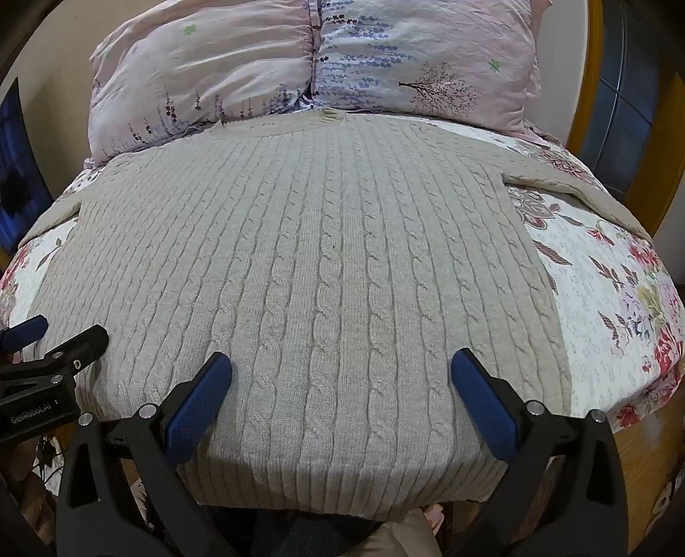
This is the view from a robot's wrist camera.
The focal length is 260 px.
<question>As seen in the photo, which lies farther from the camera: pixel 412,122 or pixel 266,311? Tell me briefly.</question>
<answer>It's pixel 412,122.</answer>
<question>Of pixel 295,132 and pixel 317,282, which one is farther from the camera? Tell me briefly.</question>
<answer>It would be pixel 295,132.</answer>
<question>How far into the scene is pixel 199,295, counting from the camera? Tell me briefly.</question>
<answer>It's 13.1 centimetres away.</answer>
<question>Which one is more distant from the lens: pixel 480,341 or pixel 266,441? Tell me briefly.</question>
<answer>Pixel 480,341 is the more distant one.</answer>
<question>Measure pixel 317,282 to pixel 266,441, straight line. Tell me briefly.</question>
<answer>That's roughly 8.3 centimetres.</answer>
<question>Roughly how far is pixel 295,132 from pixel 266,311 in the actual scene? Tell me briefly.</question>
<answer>Roughly 27.8 centimetres.</answer>
